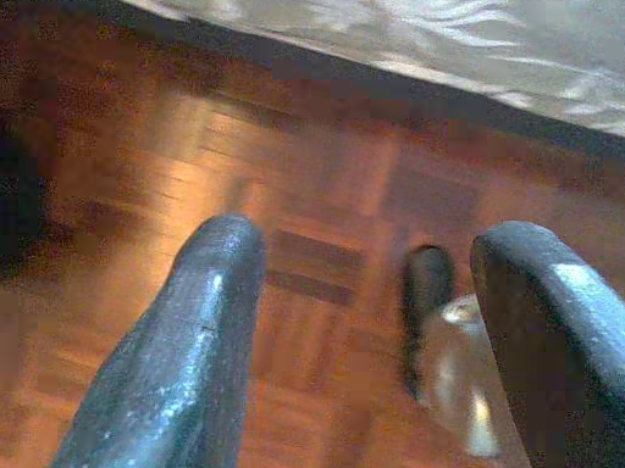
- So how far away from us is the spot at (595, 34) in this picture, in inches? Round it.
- 13 in.
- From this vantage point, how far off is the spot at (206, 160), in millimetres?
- 668 mm.
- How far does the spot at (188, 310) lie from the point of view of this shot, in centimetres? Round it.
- 7 cm.
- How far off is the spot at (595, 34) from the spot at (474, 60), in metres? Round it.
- 0.10 m.
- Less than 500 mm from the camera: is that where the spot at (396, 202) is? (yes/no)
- No.
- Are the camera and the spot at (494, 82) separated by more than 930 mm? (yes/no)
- No.
